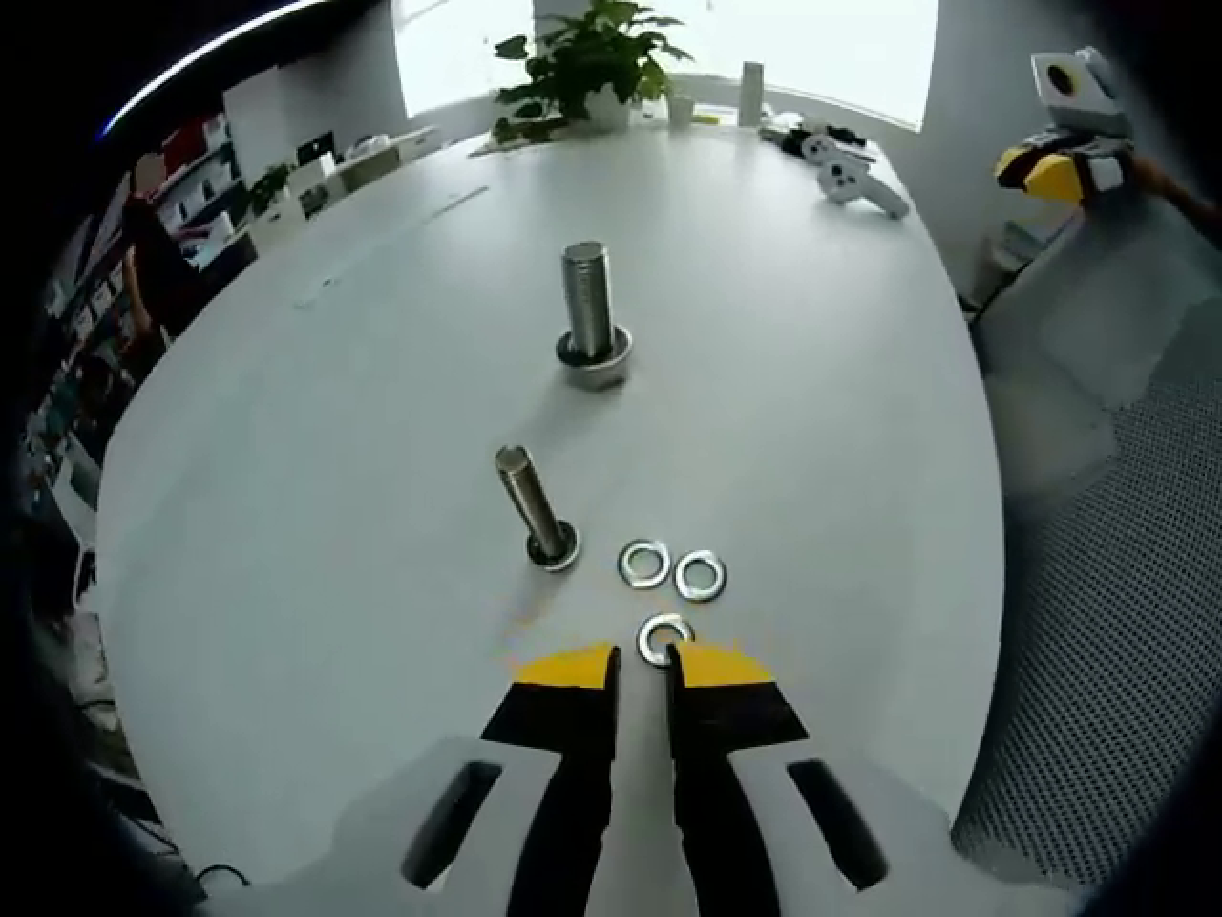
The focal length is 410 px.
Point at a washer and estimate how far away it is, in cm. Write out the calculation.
Position in the image: (697, 593)
Endpoints: (674, 576), (726, 576)
Span in pixels = 726 − 674 = 52 px
Actual span ≈ 1.9 cm
Depth = focal length × actual span ÷ span in pixels = 410 × 1.9 ÷ 52 = 15.0 cm
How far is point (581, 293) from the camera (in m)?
0.157
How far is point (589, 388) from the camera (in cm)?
19.6
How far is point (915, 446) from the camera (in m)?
0.173
